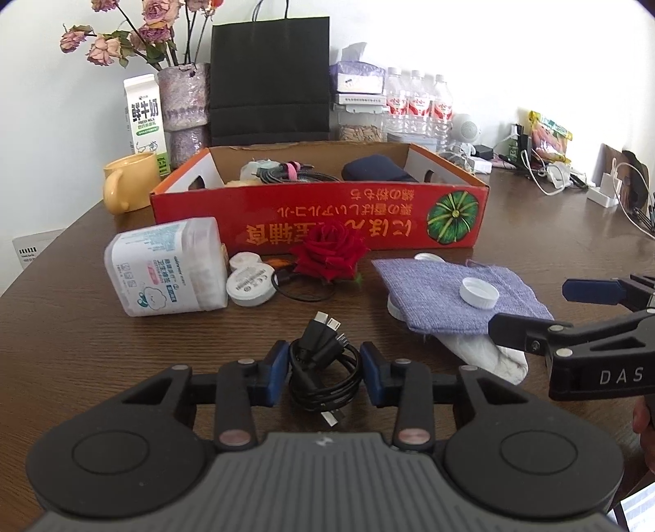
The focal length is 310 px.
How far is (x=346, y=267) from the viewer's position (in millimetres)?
228

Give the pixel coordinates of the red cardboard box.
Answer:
(319, 217)

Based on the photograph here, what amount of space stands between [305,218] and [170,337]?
0.149 m

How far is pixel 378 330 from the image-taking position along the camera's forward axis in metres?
0.206

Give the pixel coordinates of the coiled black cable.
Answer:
(324, 368)

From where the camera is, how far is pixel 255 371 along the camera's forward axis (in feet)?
0.331

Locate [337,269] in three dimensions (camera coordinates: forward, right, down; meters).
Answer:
(0.229, 0.008, -0.003)

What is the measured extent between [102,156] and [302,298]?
81.7 centimetres

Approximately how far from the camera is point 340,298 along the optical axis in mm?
234

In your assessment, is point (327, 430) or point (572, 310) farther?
point (572, 310)

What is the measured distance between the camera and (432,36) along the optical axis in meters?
0.568

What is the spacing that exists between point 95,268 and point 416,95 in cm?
73.4

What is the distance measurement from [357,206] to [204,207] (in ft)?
0.437

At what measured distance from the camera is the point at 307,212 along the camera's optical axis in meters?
0.262

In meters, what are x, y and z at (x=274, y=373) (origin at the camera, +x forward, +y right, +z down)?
(0.105, -0.018, 0.036)

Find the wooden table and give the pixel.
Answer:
(82, 348)

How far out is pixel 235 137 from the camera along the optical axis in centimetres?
59.0

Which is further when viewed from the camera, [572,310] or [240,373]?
[572,310]

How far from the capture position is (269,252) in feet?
0.928
